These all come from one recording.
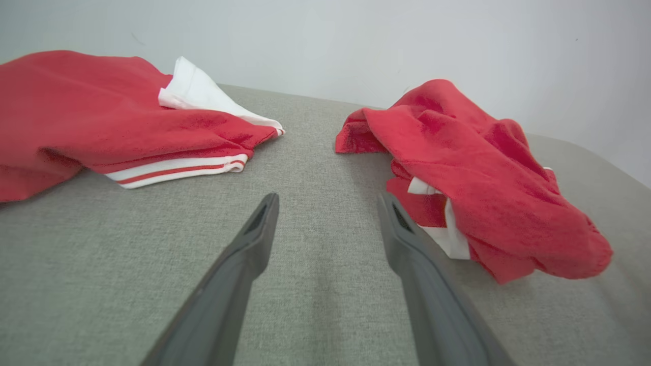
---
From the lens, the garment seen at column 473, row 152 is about 14.6 cm away.
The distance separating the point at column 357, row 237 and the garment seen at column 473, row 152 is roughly 9.2 cm.
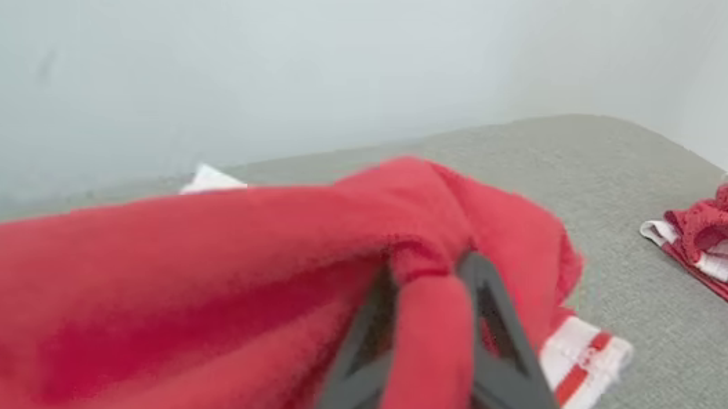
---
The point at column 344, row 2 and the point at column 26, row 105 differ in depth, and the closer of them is the point at column 26, row 105.
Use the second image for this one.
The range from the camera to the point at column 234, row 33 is 49.2 cm.
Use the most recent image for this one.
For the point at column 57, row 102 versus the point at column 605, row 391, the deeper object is the point at column 57, row 102.
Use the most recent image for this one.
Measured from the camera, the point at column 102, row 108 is 46.5 cm away.
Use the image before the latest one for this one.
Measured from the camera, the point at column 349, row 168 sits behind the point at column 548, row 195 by 10.4 cm.
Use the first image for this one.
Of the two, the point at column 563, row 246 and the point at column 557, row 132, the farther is the point at column 557, row 132.
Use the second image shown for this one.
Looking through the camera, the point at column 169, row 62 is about 47.5 cm away.
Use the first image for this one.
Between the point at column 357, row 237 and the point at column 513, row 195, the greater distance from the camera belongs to the point at column 357, row 237.
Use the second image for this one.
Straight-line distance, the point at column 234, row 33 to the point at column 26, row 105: 14.3 cm.
